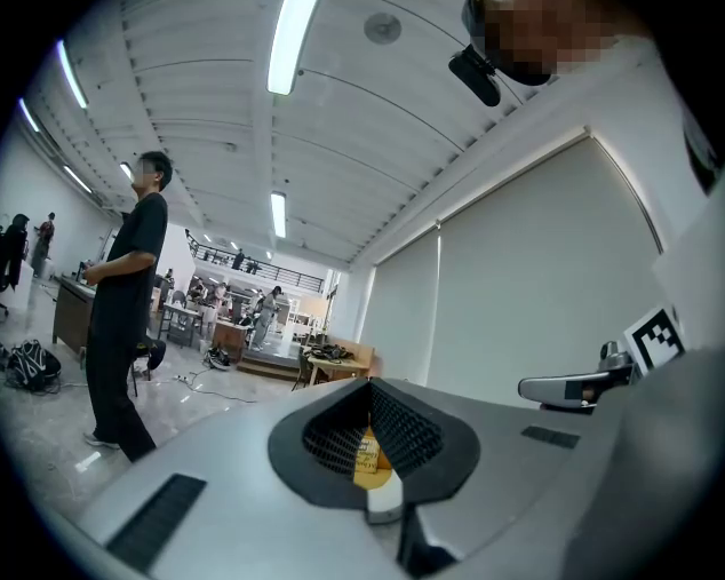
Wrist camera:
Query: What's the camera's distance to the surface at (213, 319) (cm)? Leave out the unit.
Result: 334.2
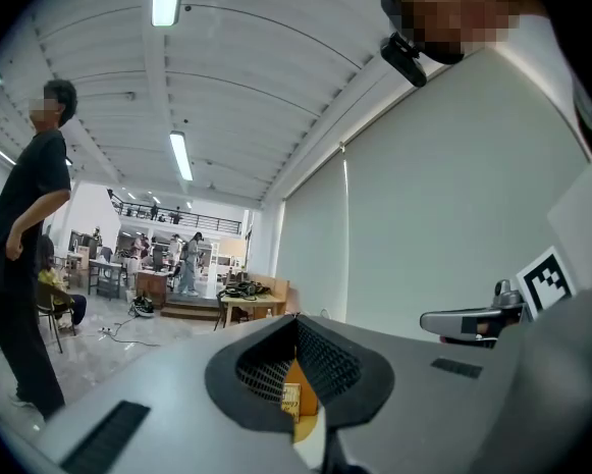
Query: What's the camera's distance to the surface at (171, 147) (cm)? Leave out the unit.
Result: 186.2
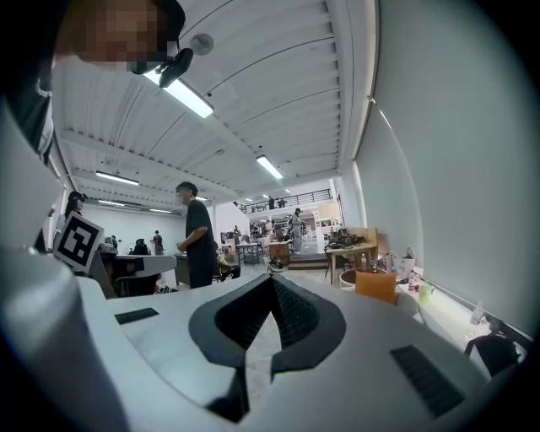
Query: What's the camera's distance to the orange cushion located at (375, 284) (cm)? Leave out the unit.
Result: 82.4
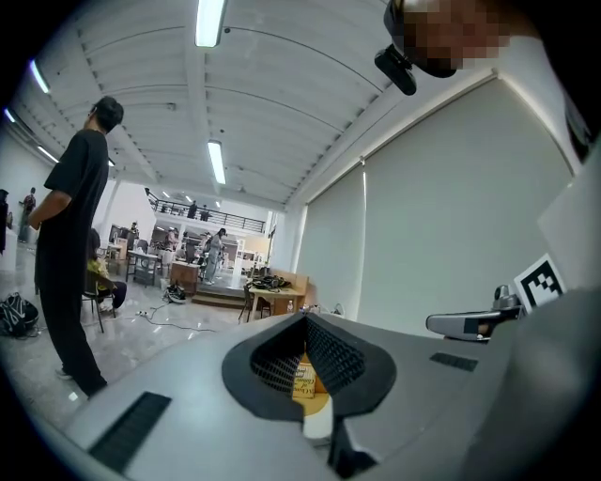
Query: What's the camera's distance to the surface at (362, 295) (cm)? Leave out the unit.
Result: 130.2
